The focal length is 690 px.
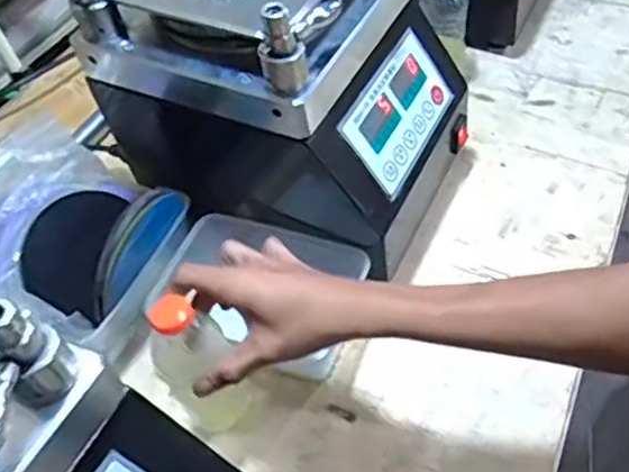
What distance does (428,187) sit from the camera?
2.437ft

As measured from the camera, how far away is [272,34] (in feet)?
1.664

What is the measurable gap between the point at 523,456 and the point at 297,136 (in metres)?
0.326

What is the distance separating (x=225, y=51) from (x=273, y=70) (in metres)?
0.065

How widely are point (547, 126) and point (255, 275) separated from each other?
467 millimetres

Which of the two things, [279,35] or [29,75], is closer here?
[279,35]

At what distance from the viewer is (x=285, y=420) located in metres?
0.627

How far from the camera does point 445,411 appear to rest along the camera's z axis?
0.610 m

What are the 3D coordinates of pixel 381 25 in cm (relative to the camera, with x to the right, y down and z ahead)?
(6.1, -19.1, 61.7)

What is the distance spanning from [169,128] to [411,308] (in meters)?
0.356

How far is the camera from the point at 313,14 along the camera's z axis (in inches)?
20.86

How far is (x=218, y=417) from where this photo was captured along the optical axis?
628 mm

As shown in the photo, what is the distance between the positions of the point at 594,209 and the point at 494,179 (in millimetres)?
116

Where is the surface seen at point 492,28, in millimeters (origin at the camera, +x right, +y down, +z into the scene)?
(234, -273, 874)

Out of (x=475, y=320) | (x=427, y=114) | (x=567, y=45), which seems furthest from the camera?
(x=567, y=45)

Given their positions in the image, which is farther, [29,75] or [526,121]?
[29,75]

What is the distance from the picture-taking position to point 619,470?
1.263 m

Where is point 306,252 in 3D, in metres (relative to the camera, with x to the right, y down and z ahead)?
(-0.005, 0.014, 0.661)

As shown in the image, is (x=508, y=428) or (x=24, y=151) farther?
(x=24, y=151)

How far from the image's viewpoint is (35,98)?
0.951m

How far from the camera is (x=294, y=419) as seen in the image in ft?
2.055

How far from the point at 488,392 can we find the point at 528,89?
419 mm

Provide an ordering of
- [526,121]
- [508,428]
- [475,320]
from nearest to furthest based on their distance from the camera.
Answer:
[475,320], [508,428], [526,121]
